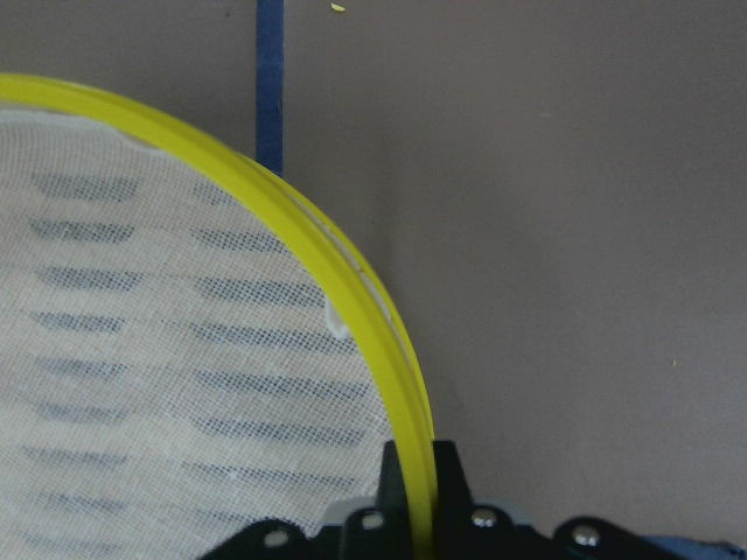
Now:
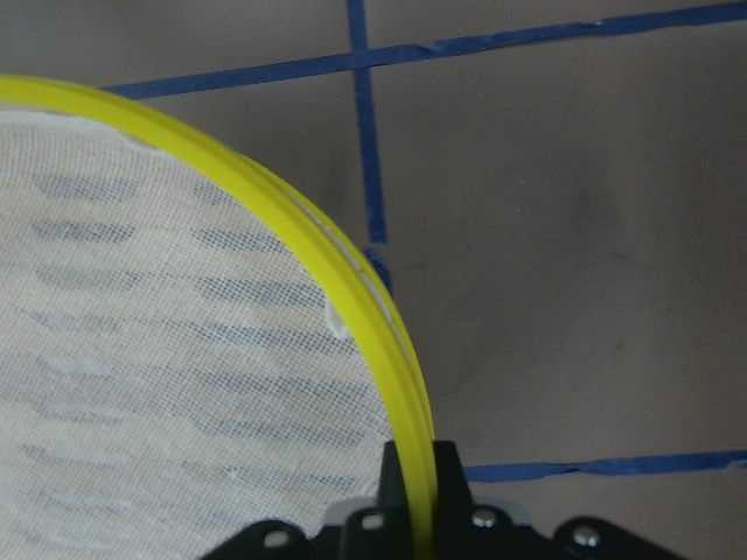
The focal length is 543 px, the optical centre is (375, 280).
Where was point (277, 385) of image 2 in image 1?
moved
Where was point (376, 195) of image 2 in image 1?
out of view
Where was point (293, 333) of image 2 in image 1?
moved
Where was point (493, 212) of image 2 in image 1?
out of view
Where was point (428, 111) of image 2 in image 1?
out of view
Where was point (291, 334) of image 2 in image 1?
moved
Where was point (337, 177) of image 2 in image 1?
out of view
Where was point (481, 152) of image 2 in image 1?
out of view
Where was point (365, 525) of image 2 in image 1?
on the gripper
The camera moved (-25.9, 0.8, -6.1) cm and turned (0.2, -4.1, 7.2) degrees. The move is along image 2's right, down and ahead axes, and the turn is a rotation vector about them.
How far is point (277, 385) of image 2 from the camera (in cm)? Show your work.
Same point in image 1: it moved, so can't triangulate
Depth by eye ≈ 15.7 cm
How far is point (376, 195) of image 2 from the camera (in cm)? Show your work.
Same point in image 1: out of view, so can't triangulate
Depth by eye ≈ 30.7 cm
